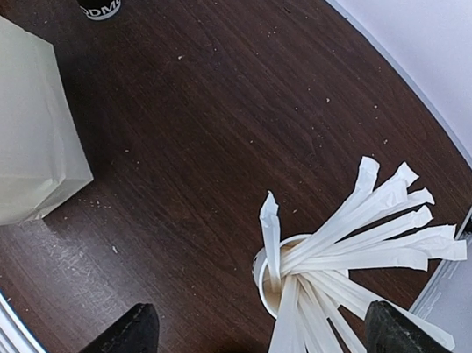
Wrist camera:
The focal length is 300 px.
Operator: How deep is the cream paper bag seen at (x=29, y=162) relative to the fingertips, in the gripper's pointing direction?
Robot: 4.9 in along the approach axis.
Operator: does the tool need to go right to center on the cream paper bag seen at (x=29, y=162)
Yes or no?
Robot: no
